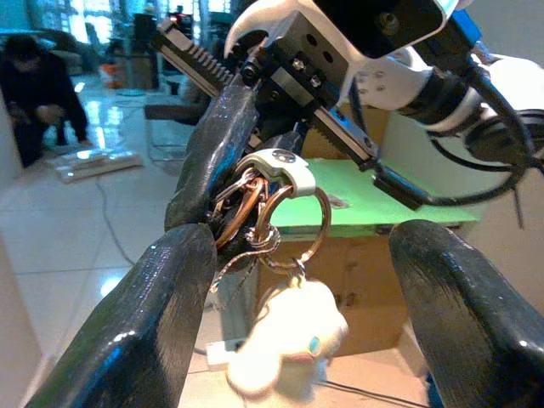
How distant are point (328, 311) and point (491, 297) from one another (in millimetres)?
62

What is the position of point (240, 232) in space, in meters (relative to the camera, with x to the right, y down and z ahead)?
(-0.010, 0.008, 0.106)

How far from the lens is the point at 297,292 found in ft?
0.40

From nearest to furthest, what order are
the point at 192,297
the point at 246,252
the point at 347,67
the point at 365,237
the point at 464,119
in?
the point at 192,297 → the point at 246,252 → the point at 347,67 → the point at 464,119 → the point at 365,237

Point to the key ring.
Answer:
[297,217]

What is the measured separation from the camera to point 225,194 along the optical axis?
109mm

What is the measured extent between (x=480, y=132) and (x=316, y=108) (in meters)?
0.19

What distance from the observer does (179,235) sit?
85mm

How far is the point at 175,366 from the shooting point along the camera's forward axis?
0.230 ft

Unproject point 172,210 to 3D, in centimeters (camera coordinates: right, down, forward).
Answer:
(-3.3, 0.1, 11.2)

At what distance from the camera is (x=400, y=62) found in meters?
0.23

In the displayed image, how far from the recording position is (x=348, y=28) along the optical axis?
0.13m

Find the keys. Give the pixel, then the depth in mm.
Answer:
(263, 213), 103 mm

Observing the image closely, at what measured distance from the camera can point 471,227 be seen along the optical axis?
32.40 inches

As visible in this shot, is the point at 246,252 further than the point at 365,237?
No

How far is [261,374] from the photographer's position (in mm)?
110

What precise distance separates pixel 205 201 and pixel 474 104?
0.24 m

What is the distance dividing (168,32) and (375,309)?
92.3 cm

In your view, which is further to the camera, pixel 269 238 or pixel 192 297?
pixel 269 238
